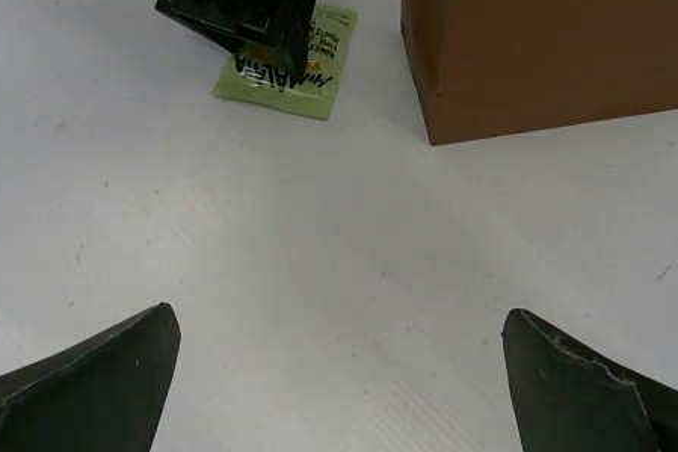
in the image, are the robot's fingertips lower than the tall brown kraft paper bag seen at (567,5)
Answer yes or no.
Yes.
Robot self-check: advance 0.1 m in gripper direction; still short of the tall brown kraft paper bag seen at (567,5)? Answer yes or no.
yes
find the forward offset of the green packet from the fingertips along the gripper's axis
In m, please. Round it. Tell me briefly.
Something like 0.30 m.
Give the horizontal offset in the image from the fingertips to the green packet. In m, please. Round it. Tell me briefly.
Probably 0.08 m left.
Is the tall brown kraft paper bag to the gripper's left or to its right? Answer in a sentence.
I'm going with right.
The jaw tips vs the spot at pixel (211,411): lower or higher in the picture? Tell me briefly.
The jaw tips are higher in the picture.
